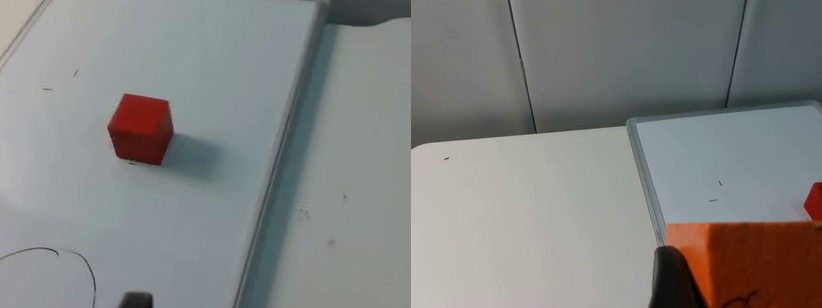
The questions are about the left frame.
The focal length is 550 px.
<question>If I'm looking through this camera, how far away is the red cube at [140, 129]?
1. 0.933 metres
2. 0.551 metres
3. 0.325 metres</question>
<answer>2</answer>
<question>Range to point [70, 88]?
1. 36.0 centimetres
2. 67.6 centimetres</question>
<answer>2</answer>
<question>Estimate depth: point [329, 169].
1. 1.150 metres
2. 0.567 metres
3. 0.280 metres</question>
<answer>2</answer>
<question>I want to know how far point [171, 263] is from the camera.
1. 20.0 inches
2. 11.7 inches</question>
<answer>1</answer>
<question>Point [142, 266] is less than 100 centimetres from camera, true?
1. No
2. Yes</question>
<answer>2</answer>
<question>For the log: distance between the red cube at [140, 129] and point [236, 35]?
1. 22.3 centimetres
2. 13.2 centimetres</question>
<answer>1</answer>
